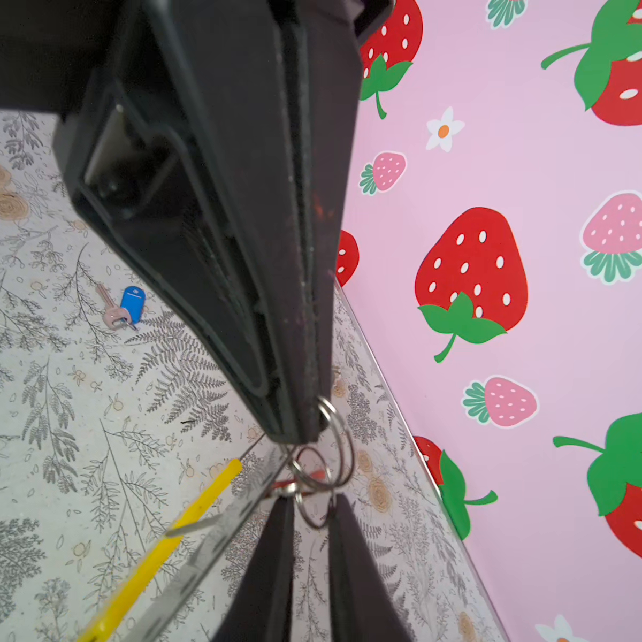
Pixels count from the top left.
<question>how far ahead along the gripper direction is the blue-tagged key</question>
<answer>about 300 mm</answer>
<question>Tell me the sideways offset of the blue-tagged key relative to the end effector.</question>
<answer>192 mm left</answer>
